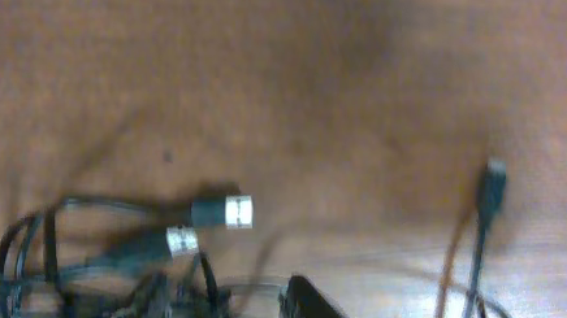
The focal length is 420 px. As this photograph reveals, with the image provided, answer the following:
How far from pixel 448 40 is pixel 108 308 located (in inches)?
8.88

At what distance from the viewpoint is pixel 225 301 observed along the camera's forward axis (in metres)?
0.205

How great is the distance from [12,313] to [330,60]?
194mm

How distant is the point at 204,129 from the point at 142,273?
0.244 feet

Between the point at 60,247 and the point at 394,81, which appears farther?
the point at 394,81

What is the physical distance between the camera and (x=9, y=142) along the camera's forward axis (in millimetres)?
175

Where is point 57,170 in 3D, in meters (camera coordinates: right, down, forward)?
(-0.103, 0.005, 0.182)

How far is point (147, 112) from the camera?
0.194m

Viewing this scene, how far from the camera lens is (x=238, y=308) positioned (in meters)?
0.207

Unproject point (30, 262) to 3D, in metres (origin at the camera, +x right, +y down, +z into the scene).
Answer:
(-0.113, 0.047, 0.178)

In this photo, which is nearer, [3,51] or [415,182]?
[3,51]

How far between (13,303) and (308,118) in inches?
6.41

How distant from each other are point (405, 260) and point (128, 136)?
0.158 metres

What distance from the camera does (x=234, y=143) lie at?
0.207m

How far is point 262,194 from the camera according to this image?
0.211 meters

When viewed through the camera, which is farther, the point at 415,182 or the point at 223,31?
the point at 415,182

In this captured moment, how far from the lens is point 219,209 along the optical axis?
0.204 metres

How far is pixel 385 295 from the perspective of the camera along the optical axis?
0.232 meters

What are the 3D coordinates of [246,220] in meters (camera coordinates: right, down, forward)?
(-0.019, 0.030, 0.209)

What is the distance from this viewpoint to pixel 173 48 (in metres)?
0.198

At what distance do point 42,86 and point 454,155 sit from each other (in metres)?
0.216
